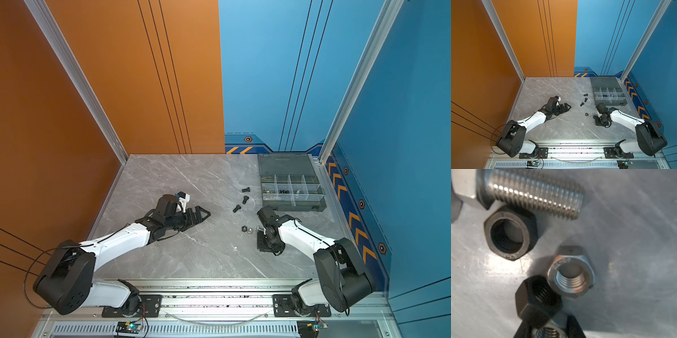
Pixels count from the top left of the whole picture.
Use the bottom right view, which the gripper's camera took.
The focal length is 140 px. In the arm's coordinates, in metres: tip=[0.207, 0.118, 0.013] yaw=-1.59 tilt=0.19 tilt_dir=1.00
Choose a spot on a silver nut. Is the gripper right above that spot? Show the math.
Silver nut: at (549, 335)
Where the gripper would land: (547, 323)
Offset right in the picture ≈ 0.003 m
Offset up in the picture ≈ -0.001 m
Picture right, in the arm's axes = (cos(yaw), sin(yaw)) = (cos(-1.59), sin(-1.59)) = (-0.019, -1.000)
Picture up, in the arm's axes = (-sin(yaw), cos(yaw)) = (1.000, -0.019)
Move = offset right · picture right + offset up · picture up = 0.003 · (-0.019, -1.000) + (-0.001) · (1.000, -0.019) = (-0.001, -0.003) m
Target = tip + move = (0.207, 0.118) + (-0.001, -0.003) = (0.206, 0.115) m
Distance to move = √((-0.001)² + (-0.003)²) = 0.003 m
Lined up (within 0.02 m)? 0.003 < 0.02, so yes
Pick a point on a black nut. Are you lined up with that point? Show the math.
Black nut: at (537, 298)
Where the gripper would land: (547, 323)
Offset right in the picture ≈ -0.003 m
Offset up in the picture ≈ 0.032 m
Picture right, in the arm's axes = (cos(yaw), sin(yaw)) = (cos(-1.59), sin(-1.59)) = (-0.019, -1.000)
Picture up, in the arm's axes = (-sin(yaw), cos(yaw)) = (1.000, -0.019)
Move = offset right · picture right + offset up · picture up = -0.003 · (-0.019, -1.000) + 0.032 · (1.000, -0.019) = (0.032, 0.002) m
Target = tip + move = (0.207, 0.118) + (0.032, 0.002) = (0.239, 0.120) m
Distance to move = √(0.032² + 0.002²) = 0.032 m
Lined up (within 0.02 m)? 0.032 ≥ 0.02, so no
